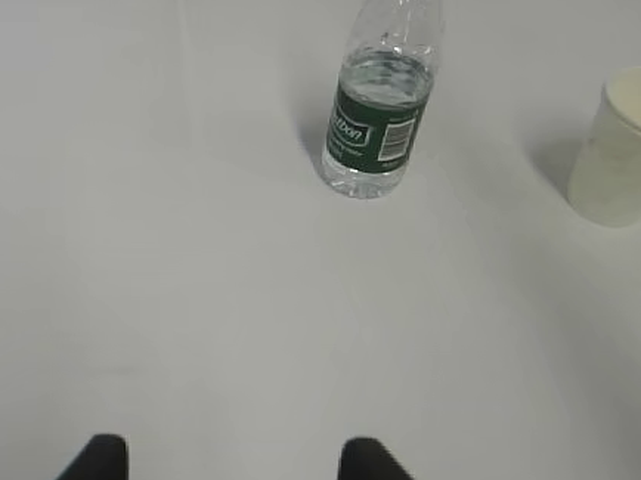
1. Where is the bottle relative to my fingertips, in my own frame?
right by 90 millimeters, then up by 18 millimeters, then forward by 350 millimeters
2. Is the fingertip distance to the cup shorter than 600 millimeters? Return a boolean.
true
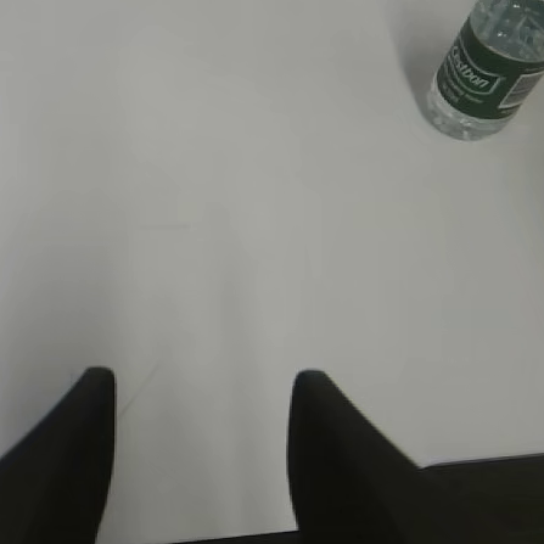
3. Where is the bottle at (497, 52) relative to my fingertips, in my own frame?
right by 181 millimeters, then up by 47 millimeters, then forward by 291 millimeters
